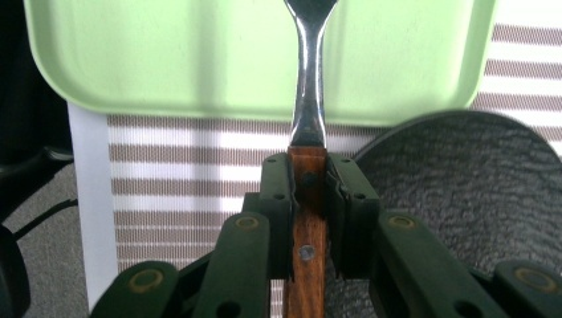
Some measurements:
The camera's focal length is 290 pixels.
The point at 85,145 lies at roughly 7.1 inches from the camera.
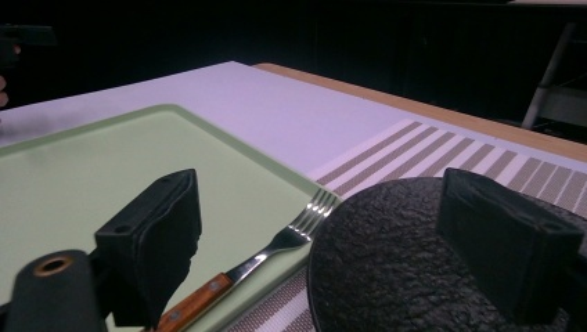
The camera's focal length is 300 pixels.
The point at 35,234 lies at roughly 9.8 inches from the camera.
